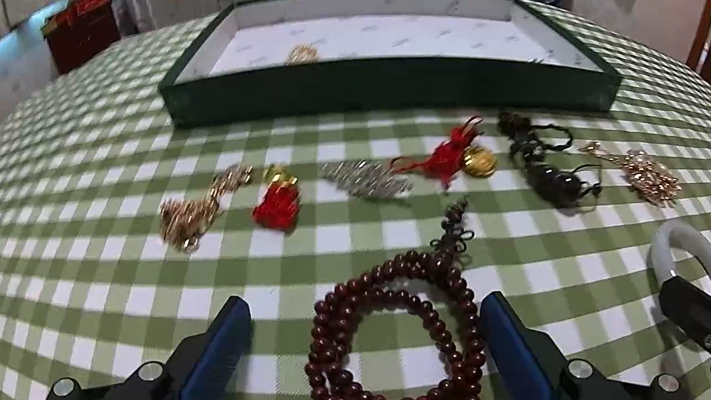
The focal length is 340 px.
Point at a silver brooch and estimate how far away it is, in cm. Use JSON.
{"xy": [363, 178], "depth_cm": 16.2}
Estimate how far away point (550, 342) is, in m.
0.080
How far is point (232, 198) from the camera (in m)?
0.160
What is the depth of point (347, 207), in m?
0.155
